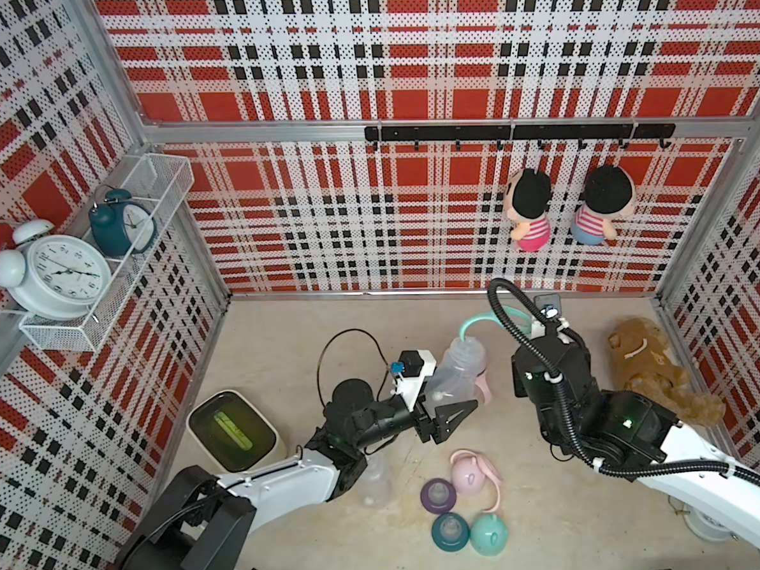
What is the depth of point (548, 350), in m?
0.507
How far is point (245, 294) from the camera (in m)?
1.283
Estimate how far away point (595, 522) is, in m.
0.864
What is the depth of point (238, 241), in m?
1.152
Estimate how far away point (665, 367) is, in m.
1.014
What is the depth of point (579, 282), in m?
1.263
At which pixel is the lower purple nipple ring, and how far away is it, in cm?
(437, 495), 87.9 cm
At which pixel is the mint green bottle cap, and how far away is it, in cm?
(488, 534), 81.0 cm
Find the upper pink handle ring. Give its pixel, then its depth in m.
(490, 468), 0.920 m
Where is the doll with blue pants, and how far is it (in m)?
(609, 189), 0.939 m
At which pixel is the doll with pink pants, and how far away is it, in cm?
(529, 191), 95.2 cm
